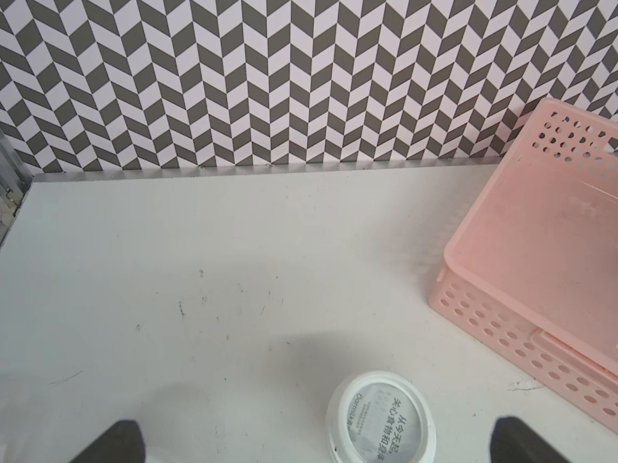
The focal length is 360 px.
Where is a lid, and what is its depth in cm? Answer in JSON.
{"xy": [381, 424], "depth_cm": 24.4}
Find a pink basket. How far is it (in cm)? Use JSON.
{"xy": [590, 244], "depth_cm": 44.4}
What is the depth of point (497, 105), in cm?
48.6
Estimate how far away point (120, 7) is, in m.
0.363
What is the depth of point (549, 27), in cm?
42.2
